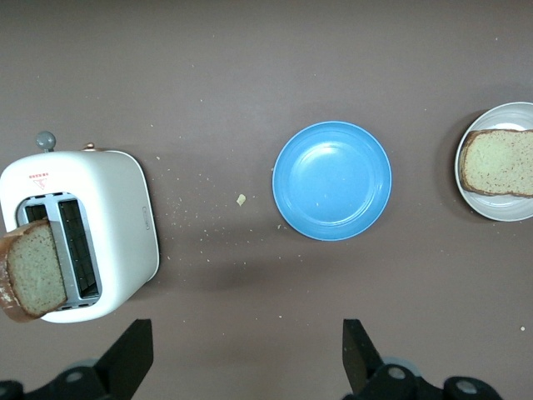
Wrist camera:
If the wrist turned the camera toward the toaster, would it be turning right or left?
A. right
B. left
B. left
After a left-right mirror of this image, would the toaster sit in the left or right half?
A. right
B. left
A. right
